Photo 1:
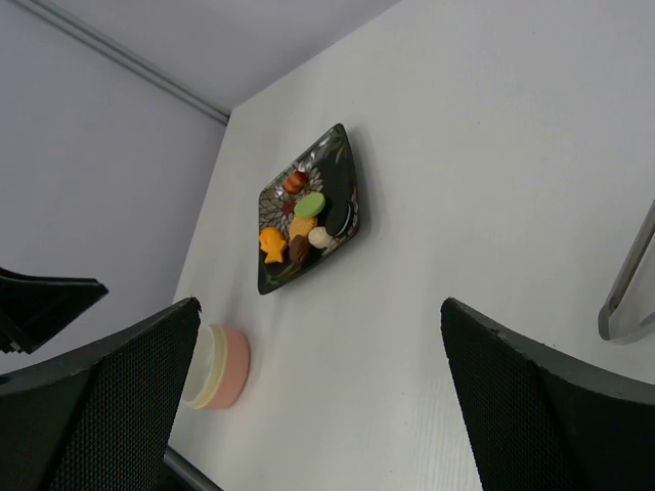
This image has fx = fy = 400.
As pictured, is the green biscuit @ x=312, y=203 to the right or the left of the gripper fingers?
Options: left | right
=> left
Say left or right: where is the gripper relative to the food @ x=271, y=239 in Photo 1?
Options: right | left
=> right
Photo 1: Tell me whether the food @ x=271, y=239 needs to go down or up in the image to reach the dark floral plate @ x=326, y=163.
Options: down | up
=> up
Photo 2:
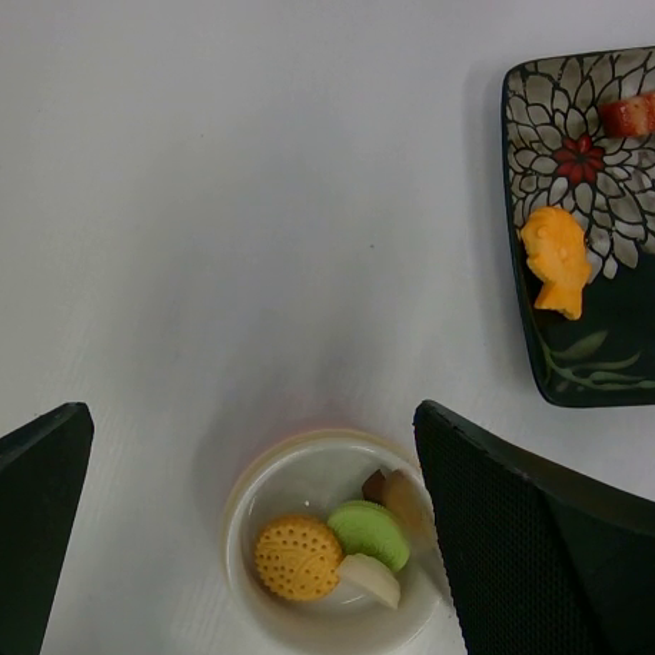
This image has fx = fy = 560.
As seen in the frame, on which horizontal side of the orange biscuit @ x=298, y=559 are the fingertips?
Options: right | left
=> left
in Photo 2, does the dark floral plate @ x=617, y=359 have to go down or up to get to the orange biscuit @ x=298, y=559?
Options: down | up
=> down
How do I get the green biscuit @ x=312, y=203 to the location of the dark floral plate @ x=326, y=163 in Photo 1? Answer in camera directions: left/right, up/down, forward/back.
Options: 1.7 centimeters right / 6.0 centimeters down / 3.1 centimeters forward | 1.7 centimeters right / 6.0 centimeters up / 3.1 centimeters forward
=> 1.7 centimeters right / 6.0 centimeters up / 3.1 centimeters forward
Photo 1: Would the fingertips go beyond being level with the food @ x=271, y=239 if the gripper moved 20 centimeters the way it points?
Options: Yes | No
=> No
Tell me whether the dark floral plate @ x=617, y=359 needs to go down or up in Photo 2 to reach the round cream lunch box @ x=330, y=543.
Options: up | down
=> down
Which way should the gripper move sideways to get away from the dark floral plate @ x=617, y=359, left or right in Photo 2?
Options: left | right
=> left
